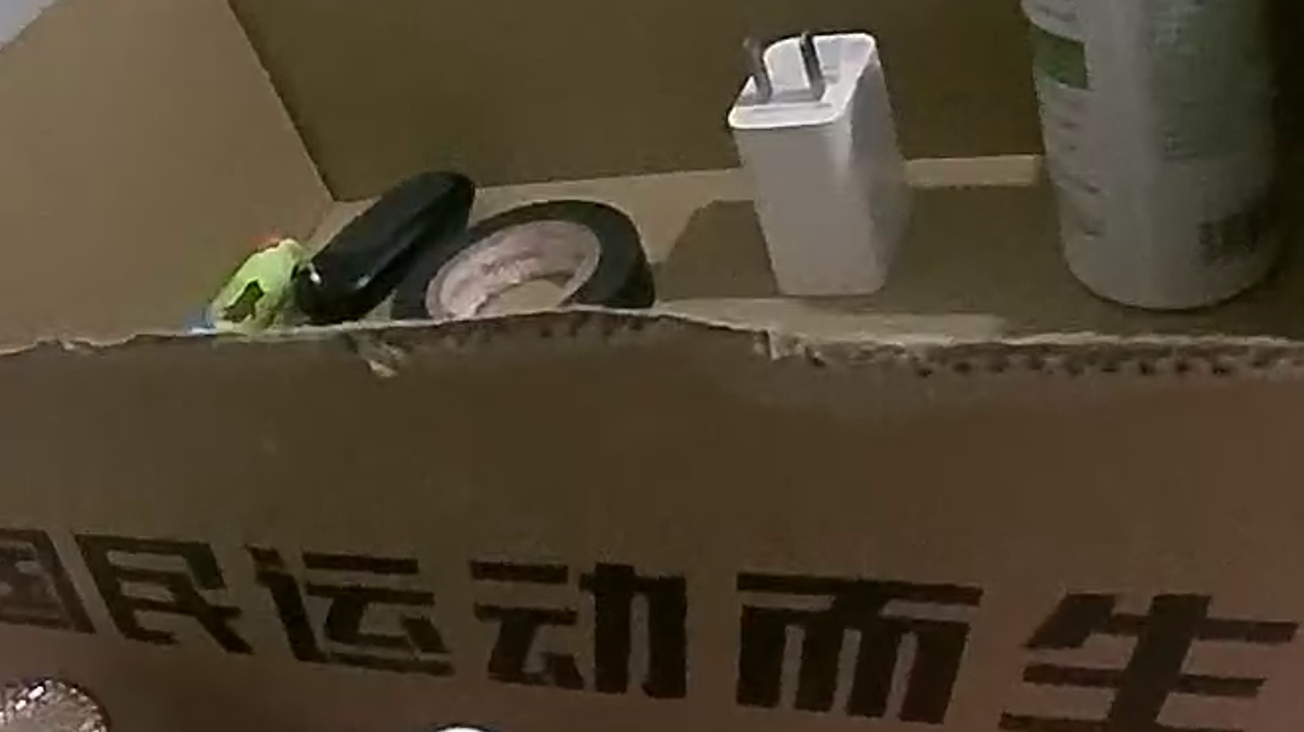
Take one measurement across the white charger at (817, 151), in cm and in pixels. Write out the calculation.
True size ≈ 6.3 cm
Edge pixels: (792, 40), (850, 295)
Size in pixels = √((850 - 792)² + (295 - 40)²) = 262 px
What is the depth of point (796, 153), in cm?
32.6
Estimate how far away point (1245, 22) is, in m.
0.26
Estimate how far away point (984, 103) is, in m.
0.36
